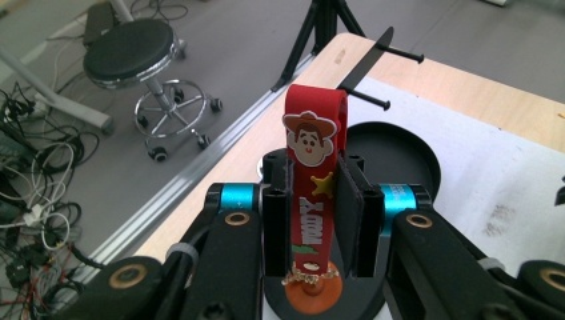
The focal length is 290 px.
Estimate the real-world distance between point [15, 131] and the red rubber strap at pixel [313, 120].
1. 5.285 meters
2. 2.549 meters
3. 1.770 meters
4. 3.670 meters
3

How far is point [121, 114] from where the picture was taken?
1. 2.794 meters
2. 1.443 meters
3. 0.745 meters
2

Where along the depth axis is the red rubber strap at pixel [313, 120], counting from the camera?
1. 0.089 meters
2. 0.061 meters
1

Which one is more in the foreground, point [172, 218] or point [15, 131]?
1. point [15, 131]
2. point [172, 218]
2

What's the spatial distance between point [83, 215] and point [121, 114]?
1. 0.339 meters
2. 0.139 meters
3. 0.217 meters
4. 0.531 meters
4

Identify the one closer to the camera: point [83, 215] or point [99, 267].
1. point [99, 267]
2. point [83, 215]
1

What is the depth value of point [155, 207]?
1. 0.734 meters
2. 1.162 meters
2

